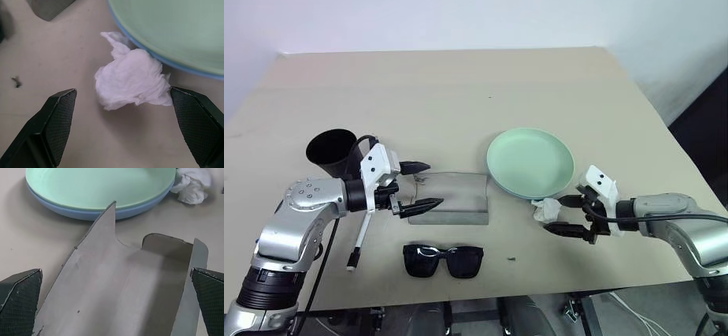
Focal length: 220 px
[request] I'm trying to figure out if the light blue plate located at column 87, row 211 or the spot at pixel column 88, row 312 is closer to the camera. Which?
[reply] Going with the spot at pixel column 88, row 312.
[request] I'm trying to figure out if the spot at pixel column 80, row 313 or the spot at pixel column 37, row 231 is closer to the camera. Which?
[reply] Going with the spot at pixel column 80, row 313.
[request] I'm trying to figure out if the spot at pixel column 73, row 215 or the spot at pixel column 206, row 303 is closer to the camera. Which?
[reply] Going with the spot at pixel column 206, row 303.
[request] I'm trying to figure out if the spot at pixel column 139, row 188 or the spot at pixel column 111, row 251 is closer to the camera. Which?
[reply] Going with the spot at pixel column 111, row 251.
